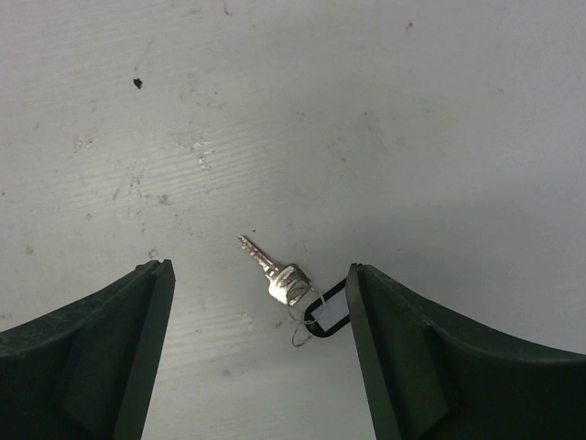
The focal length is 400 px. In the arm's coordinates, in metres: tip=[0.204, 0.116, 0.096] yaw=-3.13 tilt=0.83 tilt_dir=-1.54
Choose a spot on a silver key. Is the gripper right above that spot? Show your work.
Silver key: at (289, 280)
Going straight down, the gripper lands at: (264, 242)
Gap right in the image: about 0.016 m
Gap up in the image: about -0.023 m
Image right, in the arm's axes = (cos(yaw), sin(yaw)) = (cos(-3.13), sin(-3.13)) = (-1.000, -0.012)
Image up, in the arm's axes = (-sin(yaw), cos(yaw)) = (0.012, -1.000)
Move = gap right * image right + gap up * image up = 0.016 * (-1.000, -0.012) + (-0.023) * (0.012, -1.000) = (-0.016, 0.023) m
New position = tip + move = (0.204, 0.116) + (-0.016, 0.023) = (0.188, 0.139) m
Length of the move = sqrt((-0.016)^2 + 0.023^2) = 0.028 m
Lined up (within 0.02 m)? 0.028 >= 0.02, so no
